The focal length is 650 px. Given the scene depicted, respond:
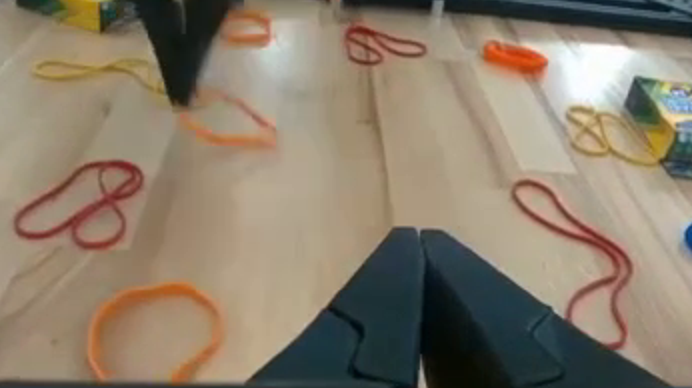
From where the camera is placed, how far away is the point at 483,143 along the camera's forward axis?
46.2cm

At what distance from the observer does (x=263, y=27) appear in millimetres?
591

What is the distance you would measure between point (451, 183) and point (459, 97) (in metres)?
0.130

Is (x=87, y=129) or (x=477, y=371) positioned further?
(x=87, y=129)

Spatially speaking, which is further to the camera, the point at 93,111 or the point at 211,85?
the point at 211,85

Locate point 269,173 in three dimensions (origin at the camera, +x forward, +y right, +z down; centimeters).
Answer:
(40.1, -4.7, -1.4)

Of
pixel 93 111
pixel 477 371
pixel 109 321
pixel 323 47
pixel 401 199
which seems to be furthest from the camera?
pixel 323 47

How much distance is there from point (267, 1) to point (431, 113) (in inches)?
9.92

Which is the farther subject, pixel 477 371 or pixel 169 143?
pixel 169 143

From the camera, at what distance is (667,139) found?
1.521 feet

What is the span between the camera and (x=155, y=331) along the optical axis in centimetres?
29.2

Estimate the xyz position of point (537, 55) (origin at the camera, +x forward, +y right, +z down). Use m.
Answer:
(0.591, 0.179, -0.130)

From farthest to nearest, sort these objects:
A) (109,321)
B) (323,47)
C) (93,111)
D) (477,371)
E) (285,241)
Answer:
(323,47) → (93,111) → (285,241) → (109,321) → (477,371)

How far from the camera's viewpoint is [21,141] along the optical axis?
39.9 cm

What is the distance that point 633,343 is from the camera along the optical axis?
1.038 ft

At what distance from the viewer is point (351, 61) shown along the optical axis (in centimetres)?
55.0

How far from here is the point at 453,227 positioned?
0.376 m

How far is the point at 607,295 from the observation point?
0.343m

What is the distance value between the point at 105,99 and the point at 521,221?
0.957 feet

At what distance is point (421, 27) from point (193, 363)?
453 millimetres

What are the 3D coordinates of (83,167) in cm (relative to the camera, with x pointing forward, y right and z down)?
(38.3, -15.4, -1.6)

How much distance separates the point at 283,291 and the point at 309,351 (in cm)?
25.8

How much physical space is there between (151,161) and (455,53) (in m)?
0.316
